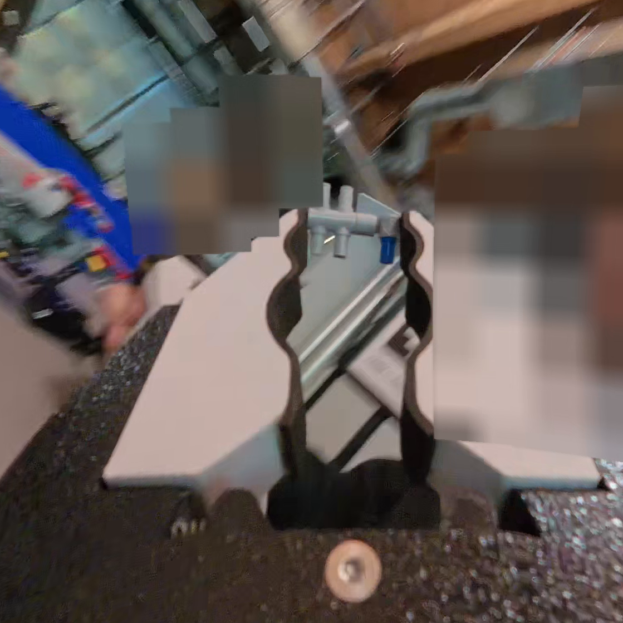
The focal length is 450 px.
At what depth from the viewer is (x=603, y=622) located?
4.7 cm

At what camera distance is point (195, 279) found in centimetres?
26.6

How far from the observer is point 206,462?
0.070 metres

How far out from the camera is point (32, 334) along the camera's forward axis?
0.347m

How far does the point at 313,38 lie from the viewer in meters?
3.499

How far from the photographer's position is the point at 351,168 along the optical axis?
3992mm

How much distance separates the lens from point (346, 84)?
397.8 cm

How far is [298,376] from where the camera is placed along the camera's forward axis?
81 millimetres
